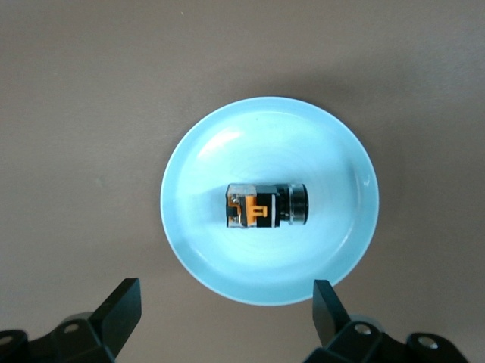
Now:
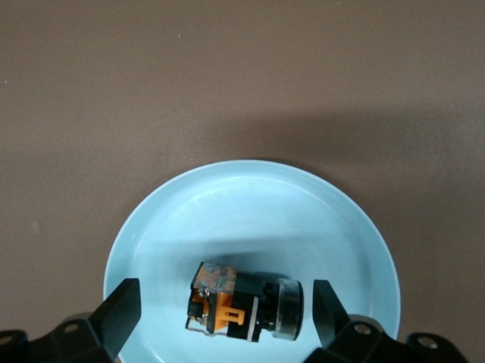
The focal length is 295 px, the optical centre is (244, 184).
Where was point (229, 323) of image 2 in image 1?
[257, 217]
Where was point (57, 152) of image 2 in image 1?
[105, 121]
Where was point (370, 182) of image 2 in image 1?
[345, 102]
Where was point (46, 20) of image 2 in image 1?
[77, 18]
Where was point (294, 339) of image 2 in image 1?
[304, 223]
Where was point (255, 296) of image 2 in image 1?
[272, 194]
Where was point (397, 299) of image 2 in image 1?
[375, 183]
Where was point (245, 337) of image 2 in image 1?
[270, 225]
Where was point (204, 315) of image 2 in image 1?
[238, 216]
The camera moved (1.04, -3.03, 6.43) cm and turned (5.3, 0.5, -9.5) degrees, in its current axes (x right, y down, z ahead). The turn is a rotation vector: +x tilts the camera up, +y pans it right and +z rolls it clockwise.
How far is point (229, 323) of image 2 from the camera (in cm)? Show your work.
In image 1: (257, 217)
Lens distortion: small
Corrected for the turn = (257, 217) rotated by (-5.3, -0.5, 9.5) degrees = (247, 246)
Disparity in y = 246 − 323 = -77 px
Pixels from centre = 246 − 184 = 62 px
Depth = (focal length × move down − pixels from centre × move ahead) / disparity = (295 × (-3.03) − 62 × 6.43) / (-77) = (-893.85 − 398.66) / (-77) = -1292.51 / (-77) = 16.8 cm
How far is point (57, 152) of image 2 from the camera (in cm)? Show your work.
In image 1: (105, 121)
Lens distortion: small
Corrected for the turn = (105, 121) rotated by (-5.3, -0.5, 9.5) degrees = (114, 127)
Disparity in x = 114 − 57 = 57 px
Pixels from centre = 114 − 244 = -130 px
Depth = (focal length × move right − pixels from centre × move ahead) / disparity = (295 × 1.04 − (-130) × 6.43) / 57 = (306.8 − (-835.9)) / 57 = 1142.7 / 57 = 20.0 cm
